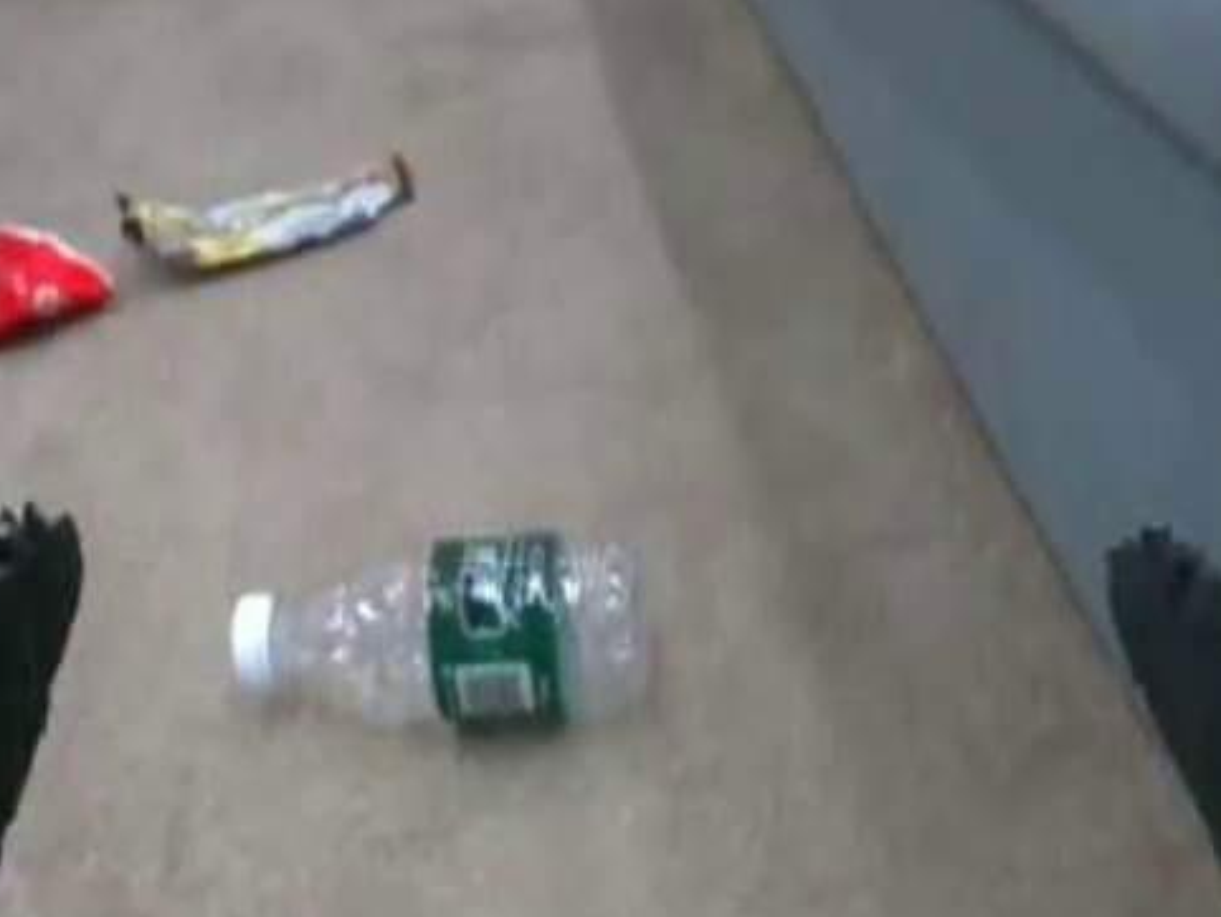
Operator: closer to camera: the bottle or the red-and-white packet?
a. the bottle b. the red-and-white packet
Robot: a. the bottle
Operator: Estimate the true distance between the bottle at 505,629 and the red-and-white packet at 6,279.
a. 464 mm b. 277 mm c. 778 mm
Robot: a. 464 mm
